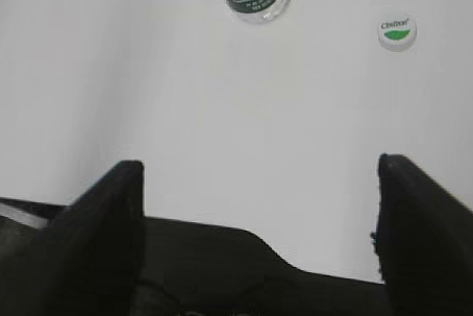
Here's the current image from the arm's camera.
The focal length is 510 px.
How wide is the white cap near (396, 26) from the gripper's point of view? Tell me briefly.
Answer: roughly 31 mm
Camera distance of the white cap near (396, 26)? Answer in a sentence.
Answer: It's about 436 mm away.
